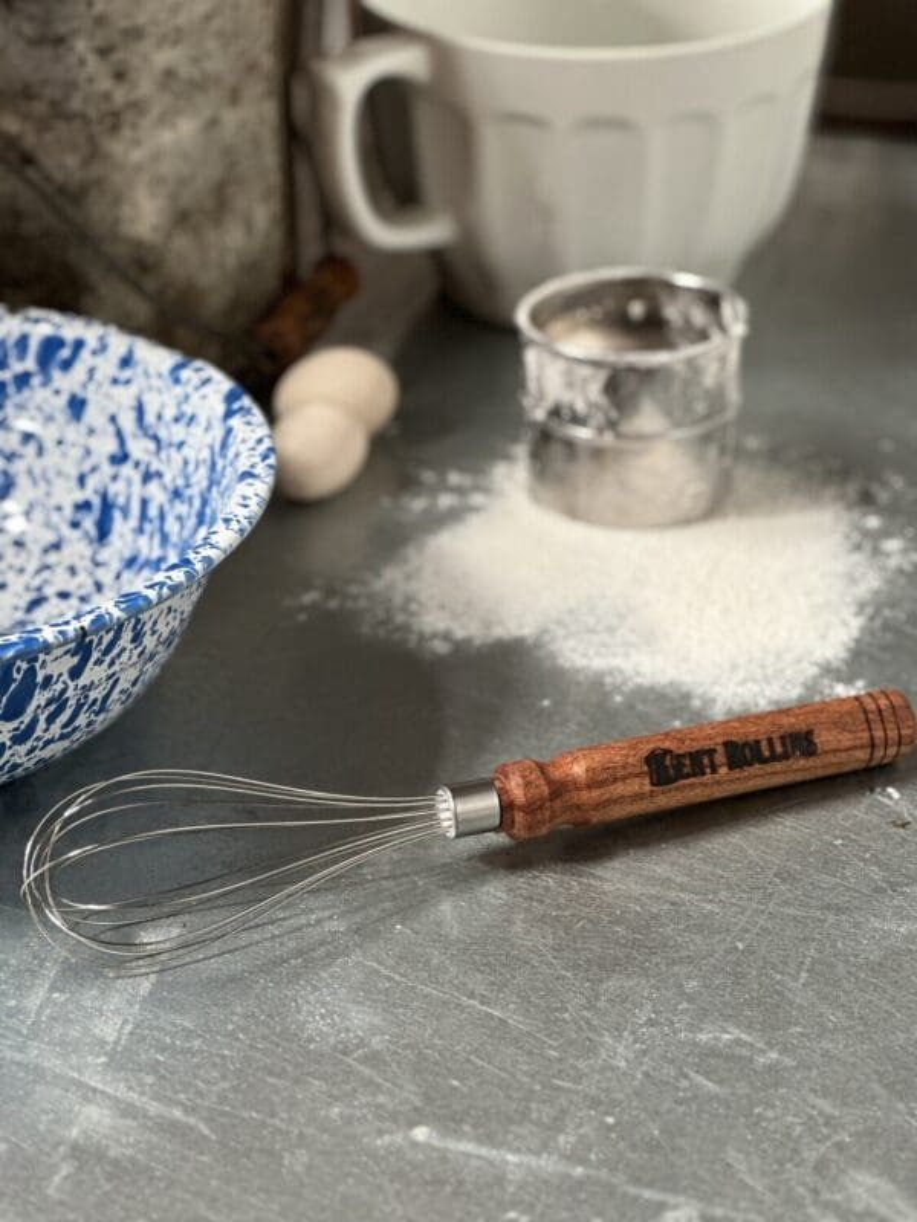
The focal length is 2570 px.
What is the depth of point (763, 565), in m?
0.919
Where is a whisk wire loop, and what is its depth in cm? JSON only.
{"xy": [208, 894], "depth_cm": 76.0}
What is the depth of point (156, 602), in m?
0.732
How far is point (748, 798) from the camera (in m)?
0.800
